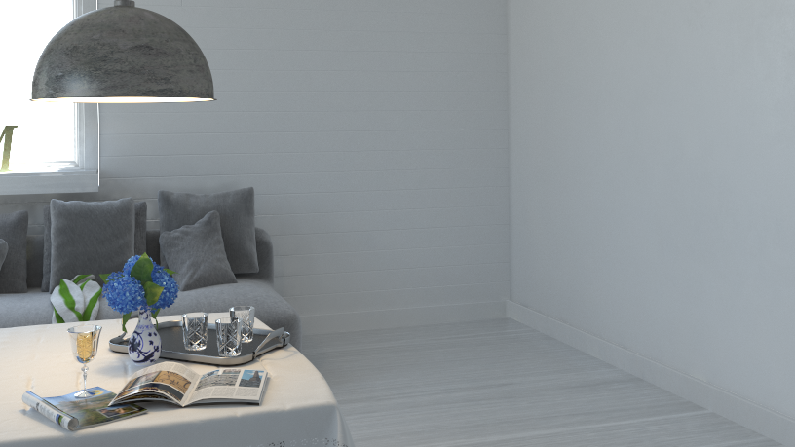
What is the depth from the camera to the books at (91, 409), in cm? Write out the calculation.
Opposite edges: (22, 397), (145, 411)
Physical size across the view ≈ 34.4 cm
Apparent size = sqrt((145 - 22)^2 + (411 - 397)^2) = 124 px
Focal length ≈ 860 px
Distance = focal length * physical size / apparent size = 860 * 34.4 / 124 = 238.6 cm
